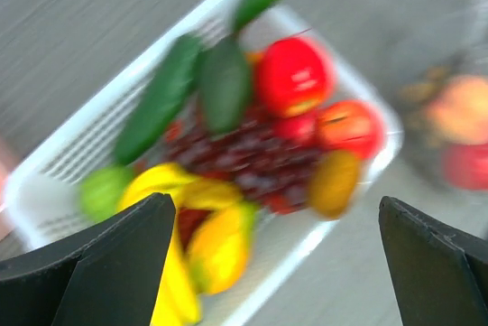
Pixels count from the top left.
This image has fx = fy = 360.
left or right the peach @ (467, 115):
right
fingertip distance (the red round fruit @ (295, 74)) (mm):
210
